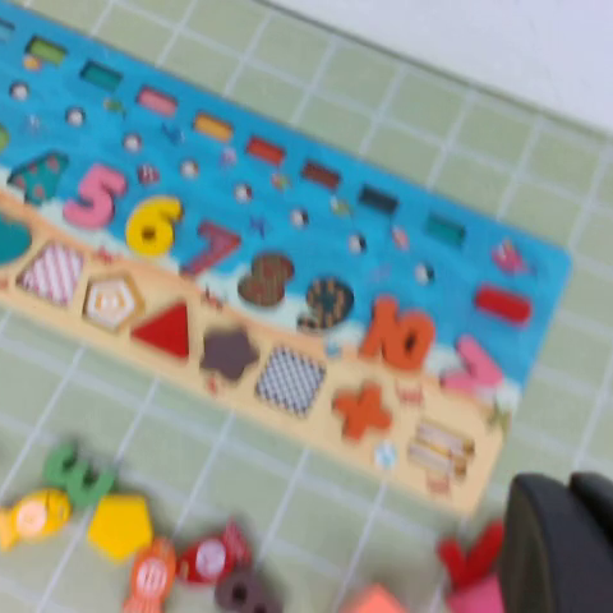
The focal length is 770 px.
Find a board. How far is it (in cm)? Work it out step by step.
Position in the image: (349, 309)
Endpoints: (133, 361), (245, 110)
Span in the image = √((245 - 133)² + (361 - 110)²) = 275 px
Actual span ≈ 18.8 cm
Depth = focal length · actual span / span in the image = 770 · 18.8 / 275 = 52.6 cm
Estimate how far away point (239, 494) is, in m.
0.453
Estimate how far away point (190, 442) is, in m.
0.459
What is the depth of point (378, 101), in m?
0.542
